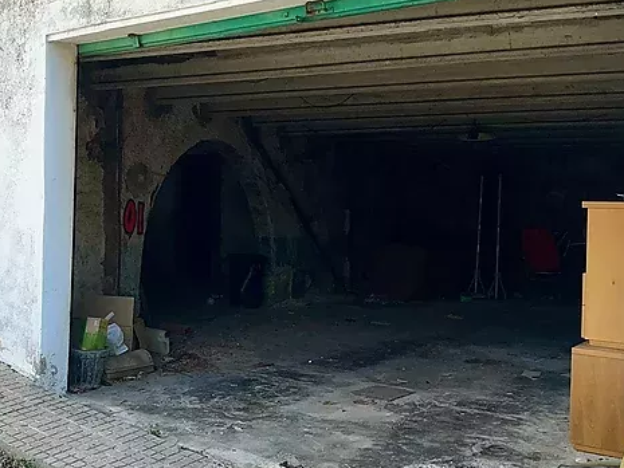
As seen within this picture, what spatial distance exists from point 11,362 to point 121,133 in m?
2.51

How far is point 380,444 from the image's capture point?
556cm

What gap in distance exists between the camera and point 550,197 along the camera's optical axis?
15463mm

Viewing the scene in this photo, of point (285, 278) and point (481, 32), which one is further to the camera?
point (285, 278)

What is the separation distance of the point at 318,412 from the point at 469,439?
117cm

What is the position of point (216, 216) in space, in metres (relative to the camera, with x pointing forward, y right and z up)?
(12.04, -1.46, 0.27)

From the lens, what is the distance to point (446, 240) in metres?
15.5

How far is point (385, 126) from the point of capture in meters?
10.7

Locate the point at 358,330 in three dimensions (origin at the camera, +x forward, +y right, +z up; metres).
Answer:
(9.89, 0.56, -1.18)

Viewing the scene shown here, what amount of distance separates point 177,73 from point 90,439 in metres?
3.33

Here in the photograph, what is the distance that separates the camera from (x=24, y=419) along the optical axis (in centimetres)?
546

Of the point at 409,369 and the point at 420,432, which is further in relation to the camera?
the point at 409,369

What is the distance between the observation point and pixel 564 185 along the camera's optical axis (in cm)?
1537

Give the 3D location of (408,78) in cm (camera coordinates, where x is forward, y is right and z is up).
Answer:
(721, 86, 141)

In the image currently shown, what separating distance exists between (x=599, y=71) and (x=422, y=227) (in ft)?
29.0

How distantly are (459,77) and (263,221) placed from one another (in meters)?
4.79

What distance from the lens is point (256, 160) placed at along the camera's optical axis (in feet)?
34.7

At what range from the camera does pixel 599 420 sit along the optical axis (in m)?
5.05

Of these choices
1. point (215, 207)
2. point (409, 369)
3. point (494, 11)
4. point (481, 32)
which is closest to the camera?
point (494, 11)

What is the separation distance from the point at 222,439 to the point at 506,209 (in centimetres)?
1125

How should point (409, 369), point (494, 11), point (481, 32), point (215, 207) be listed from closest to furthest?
point (494, 11) < point (481, 32) < point (409, 369) < point (215, 207)

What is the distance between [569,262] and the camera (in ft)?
50.1

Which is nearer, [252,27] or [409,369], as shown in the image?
[252,27]
